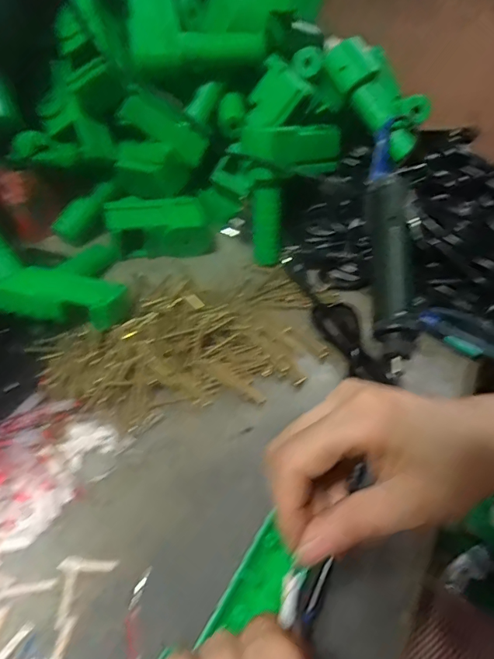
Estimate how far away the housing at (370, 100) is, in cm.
53.9
